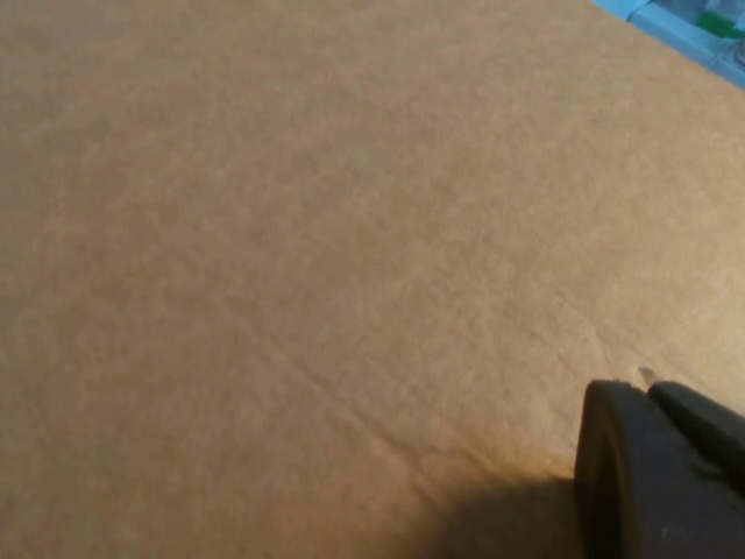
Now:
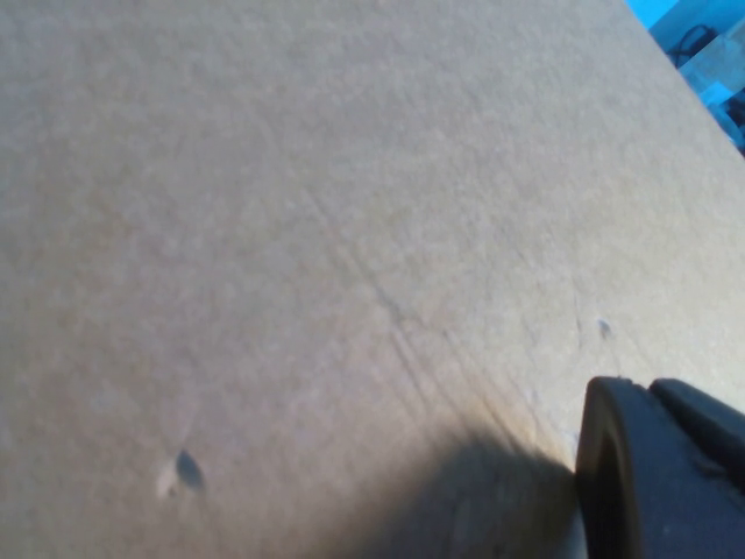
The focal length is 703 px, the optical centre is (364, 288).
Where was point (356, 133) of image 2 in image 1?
[333, 284]
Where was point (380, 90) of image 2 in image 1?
[347, 228]
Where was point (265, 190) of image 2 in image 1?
[255, 384]
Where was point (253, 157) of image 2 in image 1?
[236, 357]
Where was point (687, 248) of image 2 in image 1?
[725, 242]
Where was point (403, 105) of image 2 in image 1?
[374, 233]
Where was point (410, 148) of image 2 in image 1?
[390, 274]
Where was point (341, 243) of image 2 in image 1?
[340, 405]
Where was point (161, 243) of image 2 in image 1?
[166, 484]
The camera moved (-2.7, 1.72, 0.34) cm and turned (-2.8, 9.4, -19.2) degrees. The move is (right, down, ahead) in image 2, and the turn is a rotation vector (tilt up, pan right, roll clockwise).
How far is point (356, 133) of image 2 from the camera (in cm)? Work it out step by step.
Same point in image 1: (333, 284)
Lens distortion: small
Corrected for the turn = (333, 284) rotated by (2.8, -9.4, 19.2) degrees = (226, 220)
Disparity in x = 226 - 356 = -130 px
Pixels from centre = 226 - 364 = -138 px
Depth = (focal length · move right - pixels from centre · move ahead) / disparity = (703 · (-2.7) - (-138) · 0.34) / (-130) = (-1898.1 - (-46.92)) / (-130) = -1851.18 / (-130) = 14.2 cm
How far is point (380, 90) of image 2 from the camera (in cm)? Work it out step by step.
Same point in image 1: (347, 228)
Lens distortion: small
Corrected for the turn = (347, 228) rotated by (2.8, -9.4, 19.2) degrees = (259, 171)
Disparity in x = 259 - 380 = -121 px
Pixels from centre = 259 - 364 = -105 px
Depth = (focal length · move right - pixels from centre · move ahead) / disparity = (703 · (-2.7) - (-105) · 0.34) / (-121) = (-1898.1 - (-35.7)) / (-121) = -1862.4 / (-121) = 15.4 cm
